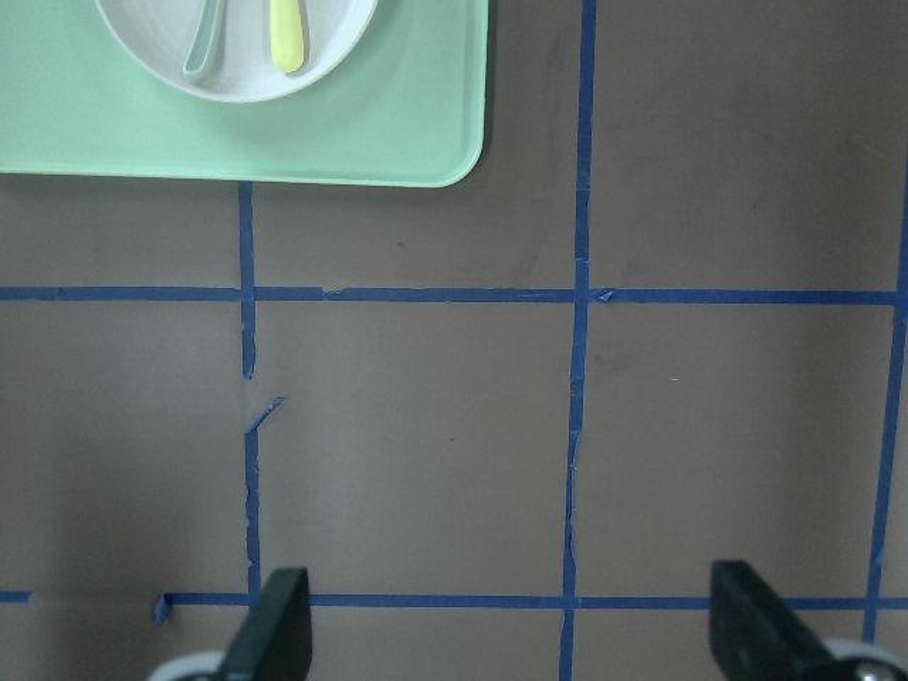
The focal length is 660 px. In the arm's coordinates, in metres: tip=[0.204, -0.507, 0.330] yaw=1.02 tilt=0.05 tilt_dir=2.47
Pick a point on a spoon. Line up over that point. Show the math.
Spoon: pixel (203, 53)
Going straight down, the gripper lands at: (475, 394)
Error right in the image ~ -0.184 m
Error up in the image ~ 0.247 m
Image right, in the arm's axes = (cos(yaw), sin(yaw)) = (cos(1.02), sin(1.02)) = (0.523, 0.852)
Image up, in the arm's axes = (-sin(yaw), cos(yaw)) = (-0.852, 0.523)
Move = error right * image right + error up * image up = -0.184 * (0.523, 0.852) + 0.247 * (-0.852, 0.523) = (-0.307, -0.028) m
Target = tip + move = (0.204, -0.507) + (-0.307, -0.028) = (-0.103, -0.535) m
Distance to move = sqrt((-0.307)**2 + (-0.028)**2) = 0.308 m
Lined up before moving (within 0.02 m)? 0.308 >= 0.02, so no
